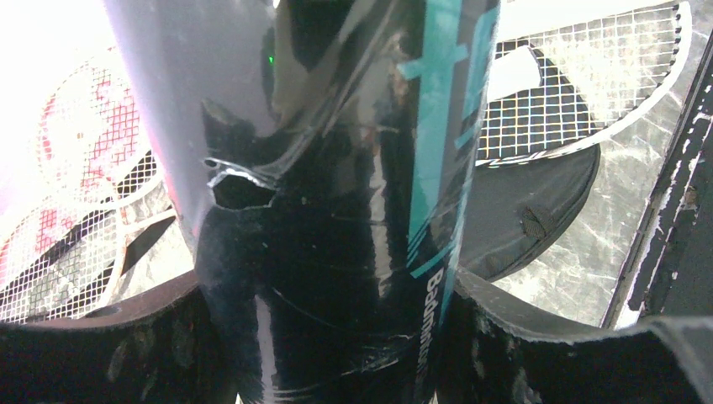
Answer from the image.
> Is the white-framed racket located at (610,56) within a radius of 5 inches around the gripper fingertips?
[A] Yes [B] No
[B] No
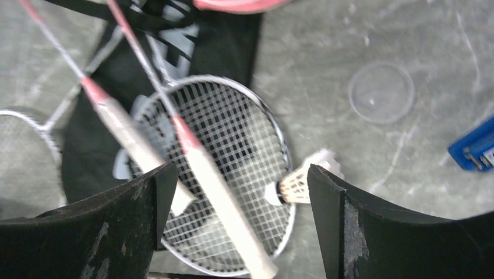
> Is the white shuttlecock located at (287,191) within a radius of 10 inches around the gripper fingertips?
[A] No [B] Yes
[B] Yes
